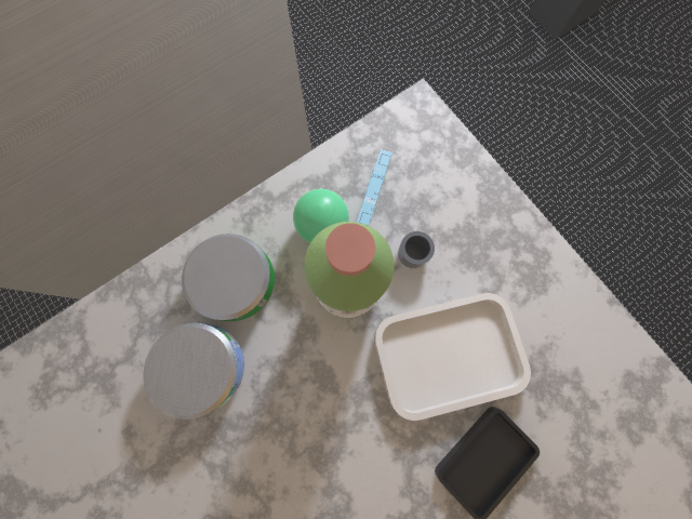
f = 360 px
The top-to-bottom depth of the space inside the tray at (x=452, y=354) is 1.1 cm.
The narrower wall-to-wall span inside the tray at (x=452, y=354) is 8.6 cm.
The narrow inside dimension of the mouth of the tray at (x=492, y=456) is 4.8 cm.
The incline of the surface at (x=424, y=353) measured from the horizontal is 0°.
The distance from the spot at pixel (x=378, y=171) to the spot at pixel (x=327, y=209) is 7.9 cm.
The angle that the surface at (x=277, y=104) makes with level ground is 90°.
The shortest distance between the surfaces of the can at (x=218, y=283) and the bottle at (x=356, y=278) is 4.3 cm.
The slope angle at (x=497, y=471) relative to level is 0°.
